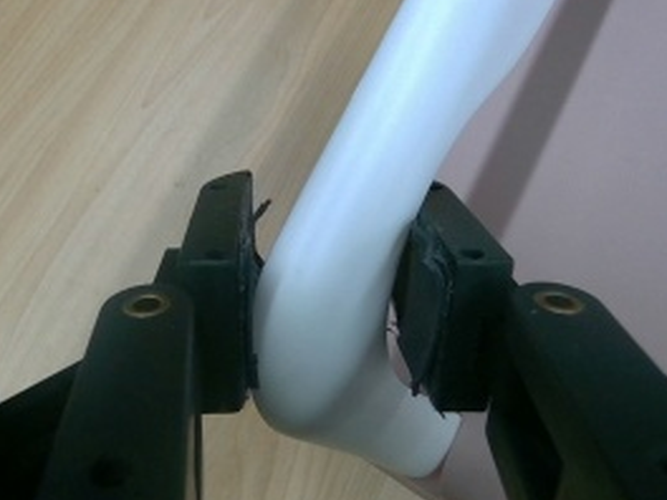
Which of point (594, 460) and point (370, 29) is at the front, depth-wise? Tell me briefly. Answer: Point (594, 460) is closer to the camera.
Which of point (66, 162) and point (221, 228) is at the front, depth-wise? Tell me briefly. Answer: Point (221, 228) is closer to the camera.
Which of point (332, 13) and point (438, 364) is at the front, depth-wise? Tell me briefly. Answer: Point (438, 364) is closer to the camera.
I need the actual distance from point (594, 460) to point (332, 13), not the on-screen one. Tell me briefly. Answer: About 36.5cm apart.
